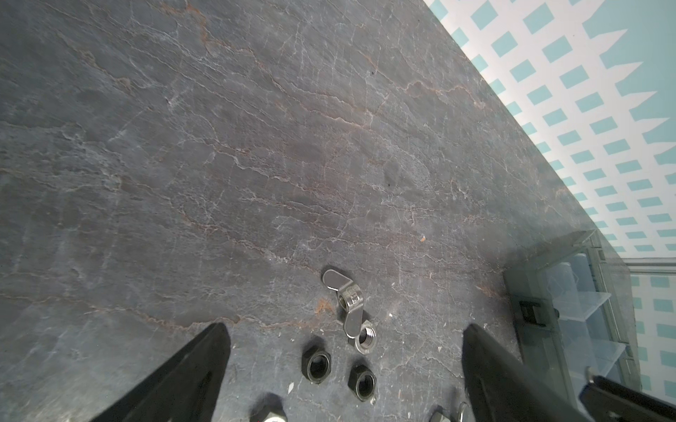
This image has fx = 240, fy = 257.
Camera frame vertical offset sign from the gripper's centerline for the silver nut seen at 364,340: down
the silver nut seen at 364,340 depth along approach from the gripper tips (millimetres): 79
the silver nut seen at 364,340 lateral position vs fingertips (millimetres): right 22
